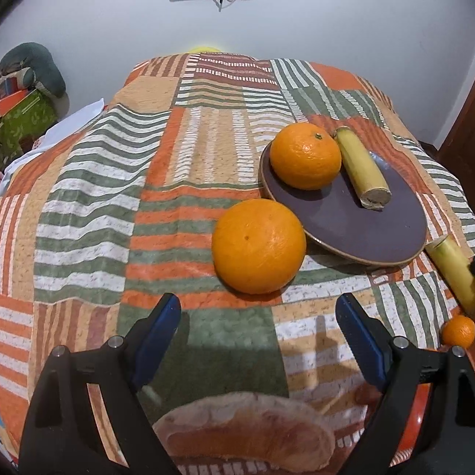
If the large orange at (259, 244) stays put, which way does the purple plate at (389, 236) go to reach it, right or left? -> Left
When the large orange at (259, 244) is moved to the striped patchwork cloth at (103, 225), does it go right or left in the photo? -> Left
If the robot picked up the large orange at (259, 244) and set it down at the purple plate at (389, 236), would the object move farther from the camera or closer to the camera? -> Farther
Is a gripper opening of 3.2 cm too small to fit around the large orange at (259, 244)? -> Yes
